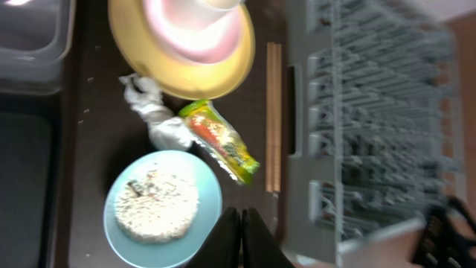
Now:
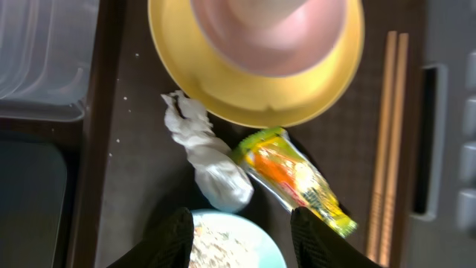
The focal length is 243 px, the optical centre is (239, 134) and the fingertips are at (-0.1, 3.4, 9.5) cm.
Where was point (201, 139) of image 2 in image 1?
[155, 106]
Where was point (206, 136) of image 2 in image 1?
[158, 104]
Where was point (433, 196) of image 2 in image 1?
[299, 142]
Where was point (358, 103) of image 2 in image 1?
[253, 87]
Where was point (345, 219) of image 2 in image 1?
[252, 161]
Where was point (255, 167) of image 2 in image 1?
[191, 127]
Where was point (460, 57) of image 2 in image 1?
[303, 59]
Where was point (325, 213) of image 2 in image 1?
[239, 159]
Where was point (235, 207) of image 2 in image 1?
[181, 149]
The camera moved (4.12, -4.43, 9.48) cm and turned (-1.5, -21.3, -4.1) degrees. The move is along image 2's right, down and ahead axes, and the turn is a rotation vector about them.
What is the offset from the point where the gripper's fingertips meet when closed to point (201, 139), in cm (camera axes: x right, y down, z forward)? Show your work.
Same point in image 1: (155, 106)
Lens distortion: small
With the camera's turn undone = (155, 106) rotated by (1.5, 21.3, 4.1) degrees = (251, 99)
Disparity in x = 251 − 201 = 50 px
Pixels from centre = 251 − 239 = 12 px
Depth = (focal length × move right − pixels from centre × move ahead) ÷ disparity = (243 × 4.12 − 12 × 9.48) ÷ 50 = (1001.16 − 113.76) ÷ 50 = 887.4 ÷ 50 = 17.7 cm
Right of the camera = (x − centre x) × depth ÷ focal length = (201 − 239) × 17.7 ÷ 243 = -2.8 cm
Down from the camera = (y − centre y) × depth ÷ focal length = (139 − 134) × 17.7 ÷ 243 = 0.4 cm
Offset = (right, down, depth) − fingertips = (-2.8, 0.4, 17.7) − (-0.1, 3.4, 9.5) = (-2.7, -3.0, 8.2) cm
Between the fingers? no
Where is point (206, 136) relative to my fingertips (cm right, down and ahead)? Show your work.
Same point in image 1: (158, 104)
Lens distortion: small
With the camera's turn undone = (158, 104) rotated by (1.5, 21.3, 4.1) degrees = (253, 97)
Disparity in x = 253 − 206 = 47 px
Pixels from centre = 253 − 239 = 14 px
Depth = (focal length × move right − pixels from centre × move ahead) ÷ disparity = (243 × 4.12 − 14 × 9.48) ÷ 47 = (1001.16 − 132.72) ÷ 47 = 868.44 ÷ 47 = 18.5 cm
Right of the camera = (x − centre x) × depth ÷ focal length = (206 − 239) × 18.5 ÷ 243 = -2.5 cm
Down from the camera = (y − centre y) × depth ÷ focal length = (136 − 134) × 18.5 ÷ 243 = 0.2 cm
Offset = (right, down, depth) − fingertips = (-2.5, 0.2, 18.5) − (-0.1, 3.4, 9.5) = (-2.4, -3.2, 9.0) cm
Between the fingers? no
